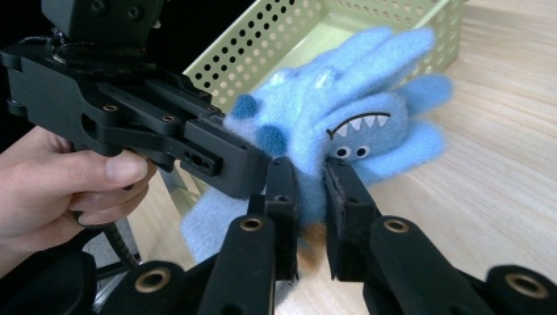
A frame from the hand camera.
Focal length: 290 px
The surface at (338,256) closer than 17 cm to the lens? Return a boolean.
True
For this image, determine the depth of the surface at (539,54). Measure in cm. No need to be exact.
24 cm, roughly.
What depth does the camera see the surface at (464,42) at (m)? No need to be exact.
Approximately 0.28 m.
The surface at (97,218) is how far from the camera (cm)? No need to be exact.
Estimated at 17 cm.
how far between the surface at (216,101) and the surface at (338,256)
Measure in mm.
330 mm or so.
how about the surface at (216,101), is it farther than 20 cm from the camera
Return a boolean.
True
